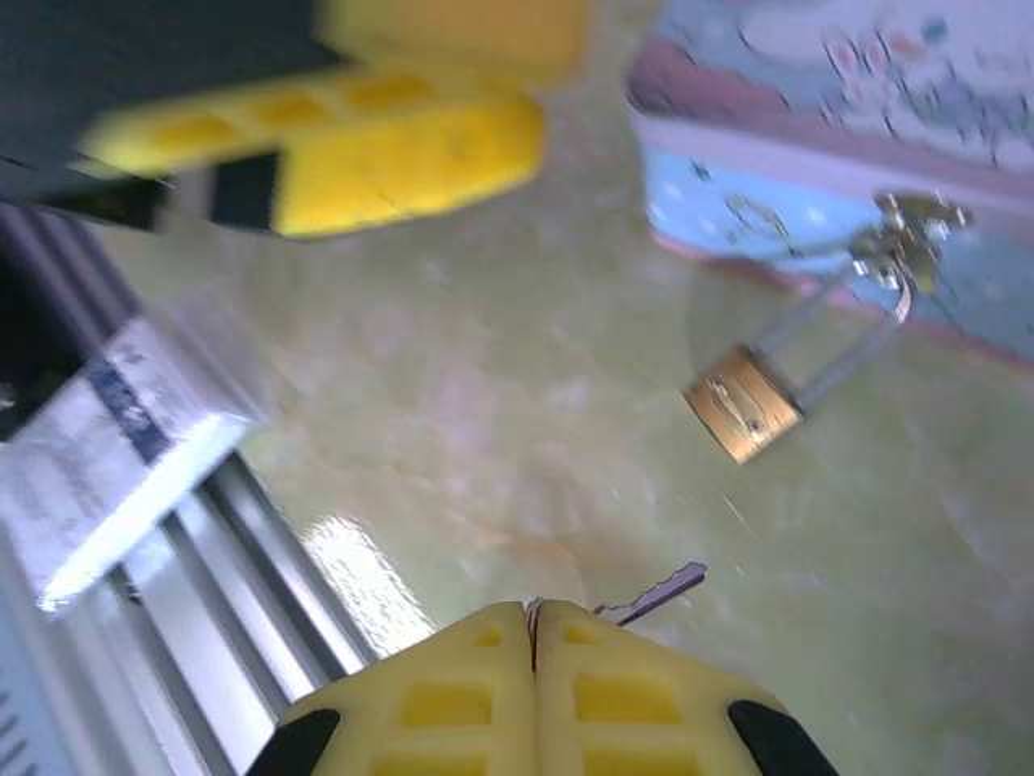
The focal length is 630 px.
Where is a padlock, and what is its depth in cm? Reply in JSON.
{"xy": [740, 400], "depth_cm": 19.9}
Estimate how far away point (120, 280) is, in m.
0.31
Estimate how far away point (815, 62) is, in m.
0.17
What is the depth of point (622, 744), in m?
0.06
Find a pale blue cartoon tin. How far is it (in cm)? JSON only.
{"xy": [784, 112], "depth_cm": 16.5}
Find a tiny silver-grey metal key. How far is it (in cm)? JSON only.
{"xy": [687, 577], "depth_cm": 20.2}
